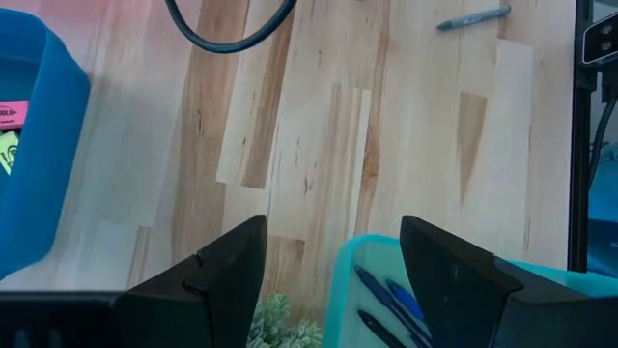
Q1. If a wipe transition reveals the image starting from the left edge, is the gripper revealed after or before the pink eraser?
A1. after

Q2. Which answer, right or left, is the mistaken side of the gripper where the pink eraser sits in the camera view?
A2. right

